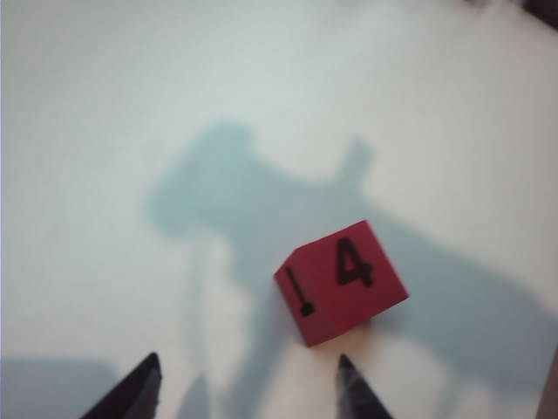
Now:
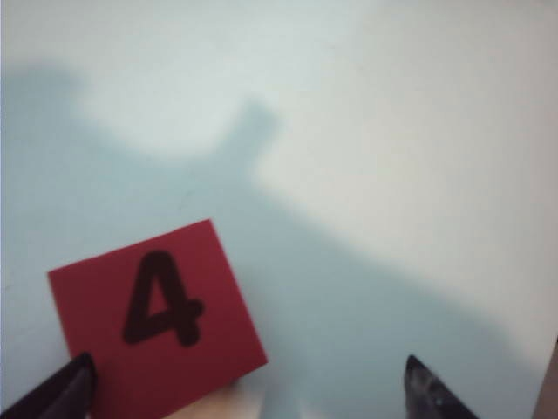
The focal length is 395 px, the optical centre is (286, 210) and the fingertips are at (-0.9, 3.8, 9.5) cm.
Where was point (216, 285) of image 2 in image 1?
[376, 256]
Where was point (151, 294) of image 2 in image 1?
[345, 260]
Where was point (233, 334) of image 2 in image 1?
[389, 282]
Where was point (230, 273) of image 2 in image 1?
[381, 250]
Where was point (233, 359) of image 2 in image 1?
[391, 294]
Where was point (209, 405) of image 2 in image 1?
[354, 335]
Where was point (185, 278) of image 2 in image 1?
[360, 252]
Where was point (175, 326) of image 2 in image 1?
[360, 277]
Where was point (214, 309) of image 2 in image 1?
[378, 268]
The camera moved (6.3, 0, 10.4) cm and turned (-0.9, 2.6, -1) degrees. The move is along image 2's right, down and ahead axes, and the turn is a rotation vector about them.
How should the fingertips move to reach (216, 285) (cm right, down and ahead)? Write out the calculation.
In image 1: (376, 256)
Lens distortion: small
Without the rotation = (376, 256) rotated by (0.9, -2.6, 1) degrees = (356, 251)
Shift in x = 356 - 216 = 140 px
Pixels from centre = 356 - 286 = 70 px
Depth = (focal length · move right - pixels from centre · move ahead) / shift = (395 · 6.3 - 70 · 10.4) / 140 = (2488.5 - 728) / 140 = 1760.5 / 140 = 12.6 cm
Right of the camera = (x - centre x) · depth / focal length = (216 - 286) · 12.6 / 395 = -2.2 cm
Down from the camera = (y - centre y) · depth / focal length = (285 - 210) · 12.6 / 395 = 2.4 cm
Offset = (right, down, depth) - fingertips = (-2.2, 2.4, 12.6) - (-0.9, 3.8, 9.5) = (-1.3, -1.4, 3.1) cm
Is that point where the fingertips would close? no
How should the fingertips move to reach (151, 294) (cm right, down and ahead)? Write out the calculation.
In image 1: (345, 260)
Lens distortion: small
Without the rotation = (345, 260) rotated by (0.9, -2.6, 1) degrees = (326, 254)
Shift in x = 326 - 151 = 175 px
Pixels from centre = 326 - 286 = 40 px
Depth = (focal length · move right - pixels from centre · move ahead) / shift = (395 · 6.3 - 40 · 10.4) / 175 = (2488.5 - 416) / 175 = 2072.5 / 175 = 11.8 cm
Right of the camera = (x - centre x) · depth / focal length = (151 - 286) · 11.8 / 395 = -4.0 cm
Down from the camera = (y - centre y) · depth / focal length = (294 - 210) · 11.8 / 395 = 2.5 cm
Offset = (right, down, depth) - fingertips = (-4.0, 2.5, 11.8) - (-0.9, 3.8, 9.5) = (-3.1, -1.3, 2.3) cm
Is that point where the fingertips would close? no
